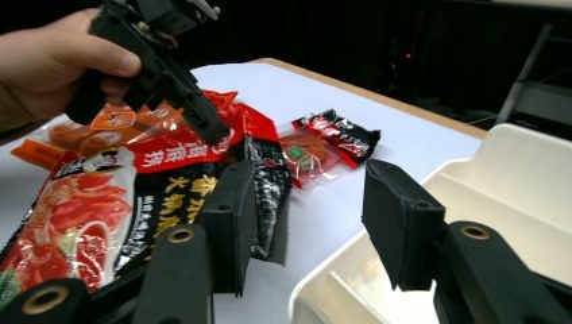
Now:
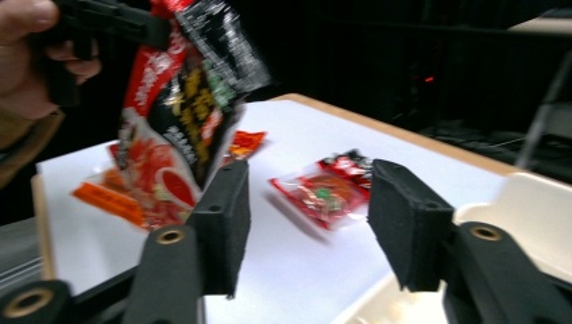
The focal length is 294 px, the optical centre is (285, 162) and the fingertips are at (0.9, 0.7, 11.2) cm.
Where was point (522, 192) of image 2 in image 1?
[504, 144]
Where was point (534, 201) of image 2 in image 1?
[516, 154]
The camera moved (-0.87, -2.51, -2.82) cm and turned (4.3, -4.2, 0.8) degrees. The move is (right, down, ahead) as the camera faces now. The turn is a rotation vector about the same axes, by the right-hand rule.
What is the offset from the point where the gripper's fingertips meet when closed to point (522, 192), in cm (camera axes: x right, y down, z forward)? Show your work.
In image 1: (504, 144)
Lens distortion: small
Corrected for the turn = (504, 144) rotated by (-4.3, 4.2, -0.8) degrees = (539, 162)
Parallax in y = 162 - 192 = -30 px
Pixels from centre = 162 - 162 = 0 px
Depth = (focal length · move down - pixels from centre · move ahead) / parallax = (294 · (-2.51) - 0 · (-2.82)) / (-30) = (-737.94 - 0) / (-30) = -737.94 / (-30) = 24.6 cm
Right of the camera ≈ 20.1 cm
Down from the camera ≈ 2.6 cm
From the fingertips = (right, down, depth) - fingertips = (20.1, 2.6, 24.6) - (0.9, 0.7, 11.2) = (19.2, 1.9, 13.4) cm
Would closing now pinch that exact spot? no
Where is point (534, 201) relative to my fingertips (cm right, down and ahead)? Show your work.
In image 1: (516, 154)
Lens distortion: small
Corrected for the turn = (516, 154) rotated by (-4.3, 4.2, -0.8) degrees = (553, 173)
Parallax in y = 173 - 201 = -28 px
Pixels from centre = 173 - 162 = 11 px
Depth = (focal length · move down - pixels from centre · move ahead) / parallax = (294 · (-2.51) - 11 · (-2.82)) / (-28) = (-737.94 - (-31.02)) / (-28) = -706.92 / (-28) = 25.2 cm
Right of the camera ≈ 21.6 cm
Down from the camera ≈ 3.4 cm
From the fingertips = (right, down, depth) - fingertips = (21.6, 3.4, 25.2) - (0.9, 0.7, 11.2) = (20.7, 2.7, 14.0) cm
Would closing now pinch that exact spot? no
